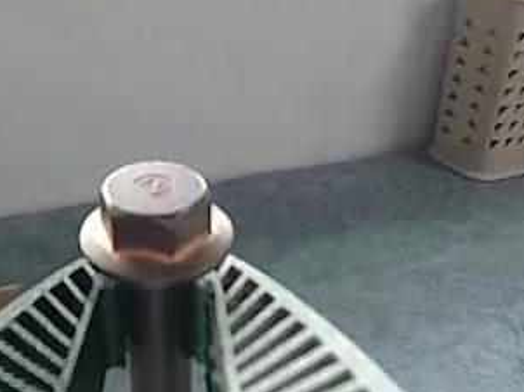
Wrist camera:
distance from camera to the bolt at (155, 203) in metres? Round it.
0.12
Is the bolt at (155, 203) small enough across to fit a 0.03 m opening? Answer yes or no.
yes
